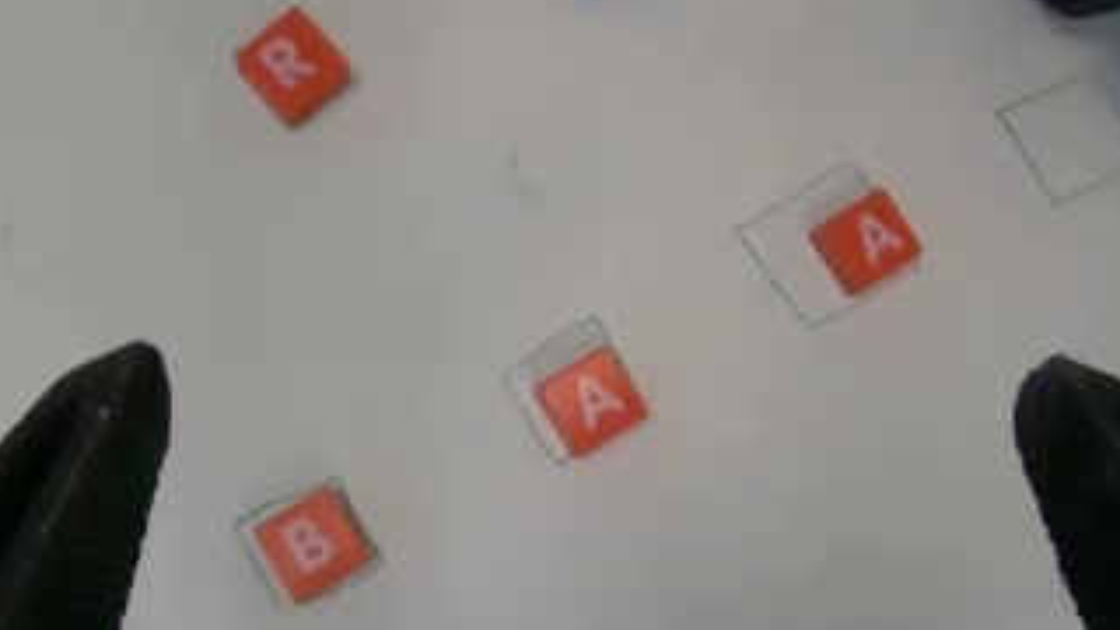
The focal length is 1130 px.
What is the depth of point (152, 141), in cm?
41.0
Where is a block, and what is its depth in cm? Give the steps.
Position in the image: (295, 68)
Edges: (264, 33), (324, 101)
Span in pixels = sqrt((324 - 264)^2 + (101 - 33)^2) = 91 px
Physical span ≈ 3.2 cm
Depth = focal length * physical span / span in pixels = 1130 * 3.2 / 91 = 39.7 cm
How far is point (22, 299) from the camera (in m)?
0.399
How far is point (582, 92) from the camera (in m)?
0.433
